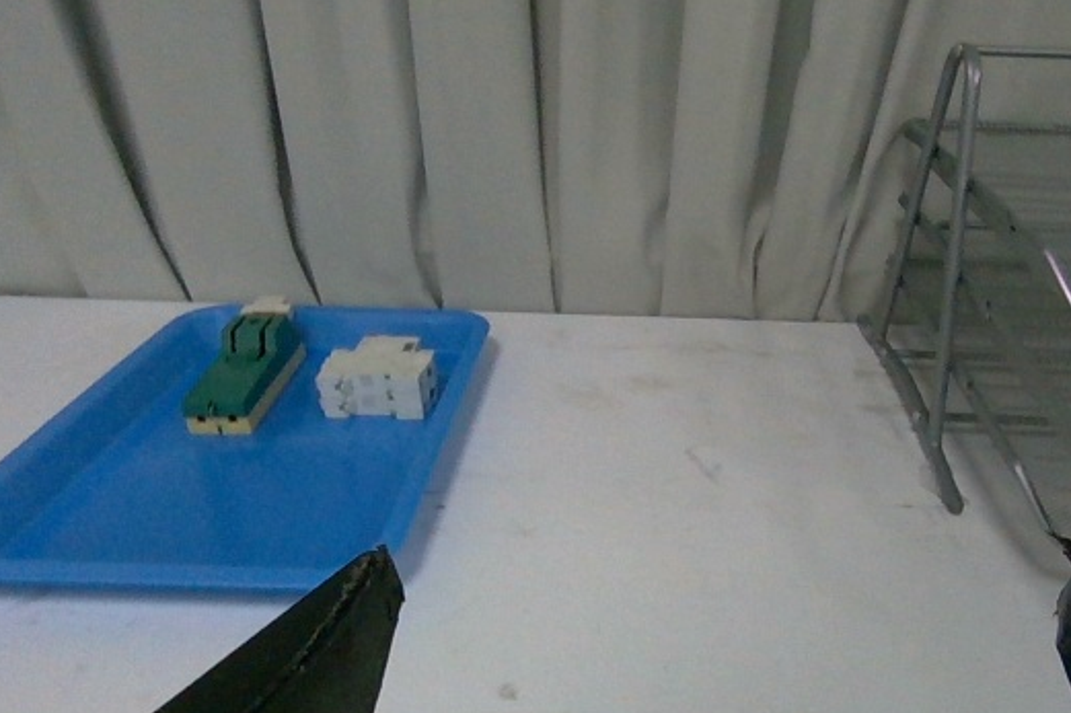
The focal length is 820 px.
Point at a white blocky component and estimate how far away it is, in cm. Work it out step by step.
Pixel: (387, 374)
Edges: (317, 377), (436, 377)
Size in the image = 436 - 317 = 119 px
Actual size ≈ 8.5 cm
Depth = focal length × actual size / size in the image = 820 × 8.5 / 119 = 58.6 cm
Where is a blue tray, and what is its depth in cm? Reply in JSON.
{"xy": [114, 498], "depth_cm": 52.4}
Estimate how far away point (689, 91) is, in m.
0.640
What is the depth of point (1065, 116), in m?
0.646
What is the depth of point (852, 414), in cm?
64.1
